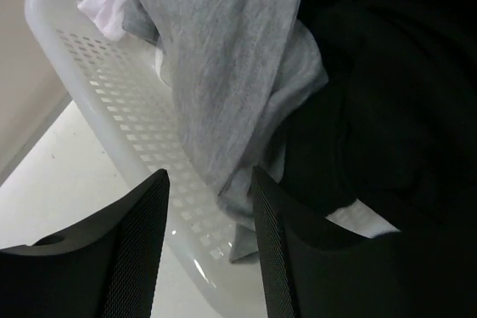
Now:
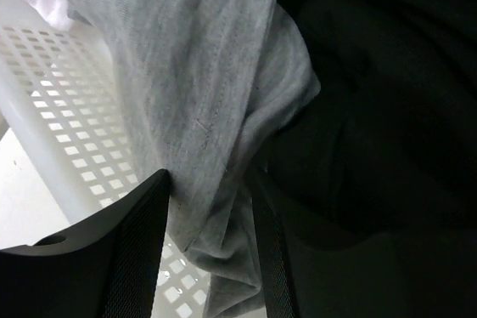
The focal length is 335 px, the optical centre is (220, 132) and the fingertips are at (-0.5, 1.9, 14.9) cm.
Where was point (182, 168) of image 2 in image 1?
[222, 125]
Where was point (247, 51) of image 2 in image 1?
[276, 44]
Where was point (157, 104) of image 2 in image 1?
[209, 75]
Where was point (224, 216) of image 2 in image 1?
[250, 169]
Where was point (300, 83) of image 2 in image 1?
[313, 73]
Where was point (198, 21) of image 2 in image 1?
[242, 20]
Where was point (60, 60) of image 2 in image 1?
[111, 63]
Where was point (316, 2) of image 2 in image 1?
[328, 12]
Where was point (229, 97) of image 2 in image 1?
[261, 76]
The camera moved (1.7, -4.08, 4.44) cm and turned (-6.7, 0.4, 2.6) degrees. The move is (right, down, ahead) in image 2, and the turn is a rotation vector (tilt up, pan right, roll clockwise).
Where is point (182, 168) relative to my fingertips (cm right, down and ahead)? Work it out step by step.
Same point in image 1: (222, 125)
Lens distortion: small
Corrected for the turn = (222, 125) rotated by (6.7, -0.4, -2.6) degrees = (218, 86)
Parallax in y = 86 - 168 = -82 px
Pixels from centre = 86 - 132 = -46 px
Depth = (focal length * move down - pixels from centre * move ahead) / parallax = (335 * (-4.08) - (-46) * 4.44) / (-82) = (-1366.8 - (-204.24)) / (-82) = -1162.56 / (-82) = 14.2 cm
Right of the camera = (x - centre x) * depth / focal length = (182 - 220) * 14.2 / 335 = -1.6 cm
Down from the camera = (y - centre y) * depth / focal length = (168 - 132) * 14.2 / 335 = 1.5 cm
Offset = (right, down, depth) - fingertips = (-1.6, 1.5, 14.2) - (-0.5, 1.9, 14.9) = (-1.1, -0.4, -0.7) cm
Between the fingers? yes
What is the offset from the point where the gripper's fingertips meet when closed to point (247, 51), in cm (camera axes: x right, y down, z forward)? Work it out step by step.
Same point in image 1: (276, 44)
Lens distortion: small
Corrected for the turn = (276, 44) rotated by (6.7, -0.4, -2.6) degrees = (271, -2)
Parallax in y = -2 - 51 = -53 px
Pixels from centre = -2 - 132 = -134 px
Depth = (focal length * move down - pixels from centre * move ahead) / parallax = (335 * (-4.08) - (-134) * 4.44) / (-53) = (-1366.8 - (-594.96)) / (-53) = -771.84 / (-53) = 14.6 cm
Right of the camera = (x - centre x) * depth / focal length = (247 - 220) * 14.6 / 335 = 1.2 cm
Down from the camera = (y - centre y) * depth / focal length = (51 - 132) * 14.6 / 335 = -3.5 cm
Offset = (right, down, depth) - fingertips = (1.2, -3.5, 14.6) - (-0.5, 1.9, 14.9) = (1.7, -5.4, -0.3) cm
Between the fingers? no
